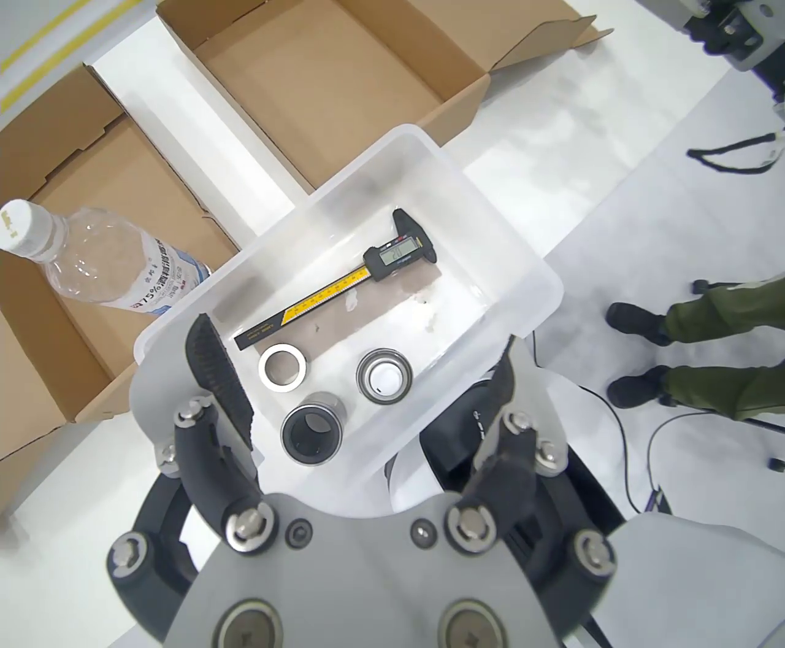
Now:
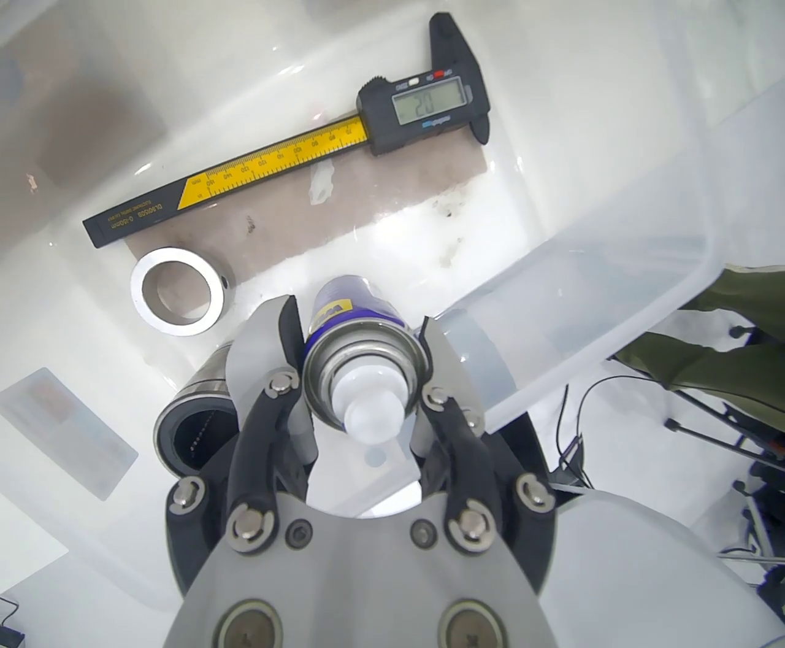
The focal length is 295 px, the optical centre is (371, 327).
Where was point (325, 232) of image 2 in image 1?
[356, 324]
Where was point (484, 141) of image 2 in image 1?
[435, 261]
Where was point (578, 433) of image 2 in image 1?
[654, 487]
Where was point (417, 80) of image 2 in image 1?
[390, 243]
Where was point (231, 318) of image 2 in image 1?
[309, 379]
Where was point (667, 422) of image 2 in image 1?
[770, 463]
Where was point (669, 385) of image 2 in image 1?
[734, 413]
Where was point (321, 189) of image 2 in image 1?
[351, 303]
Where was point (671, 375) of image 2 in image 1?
[733, 403]
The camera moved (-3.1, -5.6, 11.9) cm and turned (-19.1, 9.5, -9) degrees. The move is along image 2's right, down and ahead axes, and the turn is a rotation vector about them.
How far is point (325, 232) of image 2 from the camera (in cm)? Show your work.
In image 1: (356, 324)
Lens distortion: small
Corrected for the turn = (356, 324) rotated by (19.1, -9.5, 9) degrees = (312, 214)
Parallax in y = 214 - 232 = -18 px
Pixels from centre = 214 - 327 = -113 px
Depth = (focal length * move down - pixels from centre * move ahead) / parallax = (295 * (-5.6) - (-113) * 11.9) / (-18) = (-1652 - (-1344.7)) / (-18) = -307.3 / (-18) = 17.1 cm
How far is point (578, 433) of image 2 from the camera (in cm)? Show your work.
In image 1: (654, 487)
Lens distortion: too large to triangulate
Depth ≈ 76.0 cm
